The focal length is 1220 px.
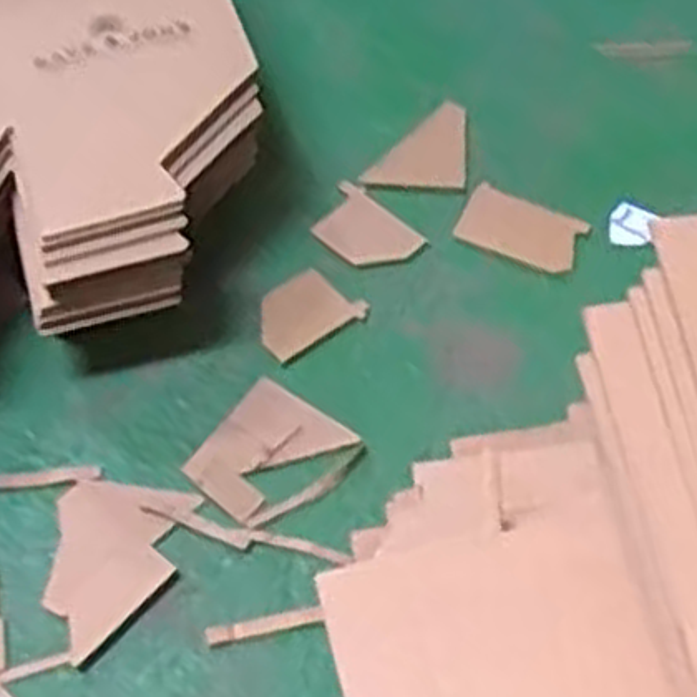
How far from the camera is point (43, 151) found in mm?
951

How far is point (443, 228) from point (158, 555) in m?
0.37

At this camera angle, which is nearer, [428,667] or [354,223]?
[428,667]

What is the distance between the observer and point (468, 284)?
98.8 cm

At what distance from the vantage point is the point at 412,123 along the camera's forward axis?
44.23 inches

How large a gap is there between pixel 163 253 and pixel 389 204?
23.8 centimetres

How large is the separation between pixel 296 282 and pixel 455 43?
36.7cm

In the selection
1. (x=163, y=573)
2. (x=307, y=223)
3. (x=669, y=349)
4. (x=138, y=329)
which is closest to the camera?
(x=669, y=349)

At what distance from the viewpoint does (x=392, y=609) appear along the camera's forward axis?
0.45m

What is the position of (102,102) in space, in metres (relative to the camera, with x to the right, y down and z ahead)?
(-0.190, -0.191, 0.951)

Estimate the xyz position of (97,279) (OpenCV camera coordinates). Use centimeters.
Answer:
(-18.1, -5.0, 88.6)

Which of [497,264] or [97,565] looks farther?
[497,264]

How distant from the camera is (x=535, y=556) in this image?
0.45 metres

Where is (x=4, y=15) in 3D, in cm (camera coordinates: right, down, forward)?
(-30.3, -29.3, 108.5)

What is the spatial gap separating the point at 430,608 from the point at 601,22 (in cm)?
95.1

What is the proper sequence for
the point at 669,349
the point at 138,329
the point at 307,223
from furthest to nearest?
the point at 307,223, the point at 138,329, the point at 669,349

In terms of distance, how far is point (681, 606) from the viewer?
0.37 metres

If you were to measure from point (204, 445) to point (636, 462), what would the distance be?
0.54 meters

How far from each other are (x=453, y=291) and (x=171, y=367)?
0.762 feet

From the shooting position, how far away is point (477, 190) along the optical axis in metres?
1.05

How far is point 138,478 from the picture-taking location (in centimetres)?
88.9

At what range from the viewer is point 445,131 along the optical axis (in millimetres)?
1108
